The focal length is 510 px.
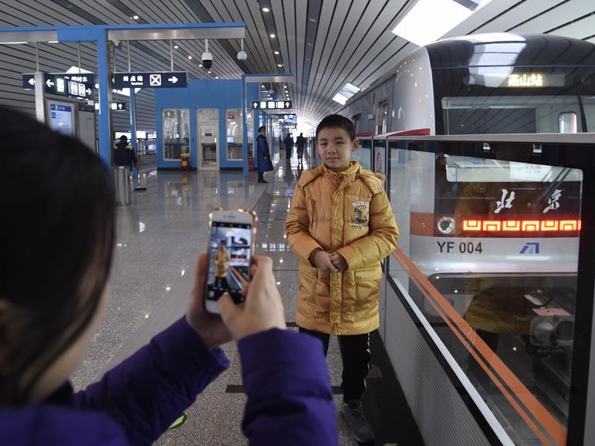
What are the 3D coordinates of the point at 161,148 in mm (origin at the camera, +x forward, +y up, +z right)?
(21297, 3059, -5569)

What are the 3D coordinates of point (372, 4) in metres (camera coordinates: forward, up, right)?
(13.30, 5.70, 1.95)

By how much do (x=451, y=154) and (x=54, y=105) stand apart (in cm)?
932

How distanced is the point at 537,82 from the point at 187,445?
14.4 ft

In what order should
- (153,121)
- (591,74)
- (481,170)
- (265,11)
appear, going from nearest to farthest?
(481,170), (591,74), (265,11), (153,121)

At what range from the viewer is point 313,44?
20.0 metres

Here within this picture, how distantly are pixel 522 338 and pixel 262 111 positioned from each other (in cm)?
2612

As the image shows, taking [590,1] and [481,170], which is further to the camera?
[590,1]

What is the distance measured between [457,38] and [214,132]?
55.7 feet

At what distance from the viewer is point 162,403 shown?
860 millimetres

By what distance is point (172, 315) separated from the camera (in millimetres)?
4140

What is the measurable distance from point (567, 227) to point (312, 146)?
20.3 metres

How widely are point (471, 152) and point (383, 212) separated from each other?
543mm

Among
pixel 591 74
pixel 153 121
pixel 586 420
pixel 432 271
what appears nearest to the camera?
pixel 586 420

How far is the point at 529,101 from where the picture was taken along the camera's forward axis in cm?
480

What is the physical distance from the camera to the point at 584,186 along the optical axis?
1.10 metres

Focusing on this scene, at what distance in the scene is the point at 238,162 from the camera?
2143cm

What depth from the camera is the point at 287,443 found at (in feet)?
1.95

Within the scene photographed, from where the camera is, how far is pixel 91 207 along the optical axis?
1.73 feet

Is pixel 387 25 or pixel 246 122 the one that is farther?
pixel 246 122

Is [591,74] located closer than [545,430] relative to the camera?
No

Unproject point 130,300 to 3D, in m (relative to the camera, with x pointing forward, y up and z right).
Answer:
(4.60, -0.69, -1.47)

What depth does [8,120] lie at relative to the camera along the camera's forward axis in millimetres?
508
